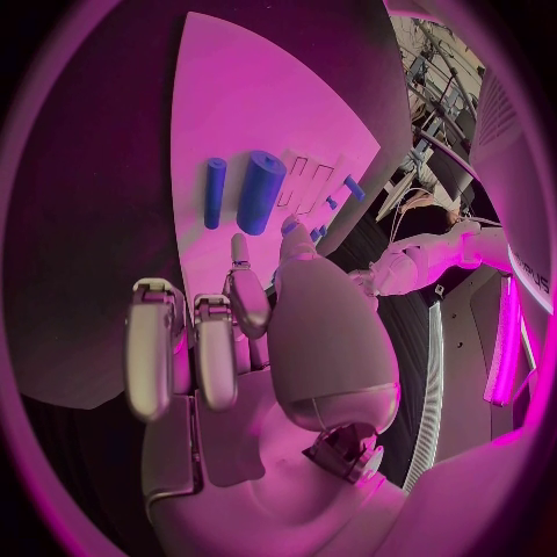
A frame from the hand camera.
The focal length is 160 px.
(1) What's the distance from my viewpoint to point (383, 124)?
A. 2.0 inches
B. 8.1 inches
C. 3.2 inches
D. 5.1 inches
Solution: B.
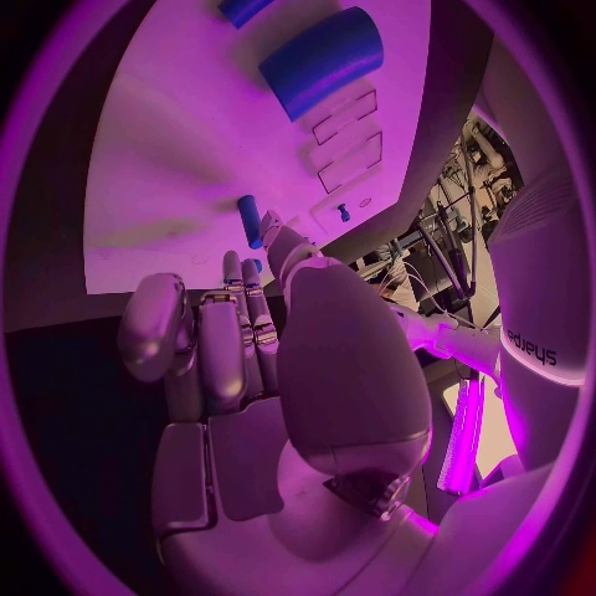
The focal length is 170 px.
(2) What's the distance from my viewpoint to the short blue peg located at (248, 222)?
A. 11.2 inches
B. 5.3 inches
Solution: B.
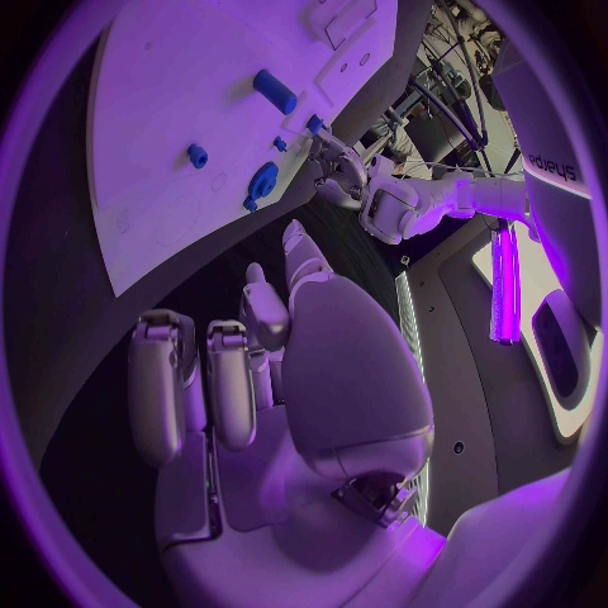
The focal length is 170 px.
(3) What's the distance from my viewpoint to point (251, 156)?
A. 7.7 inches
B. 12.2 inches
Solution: A.
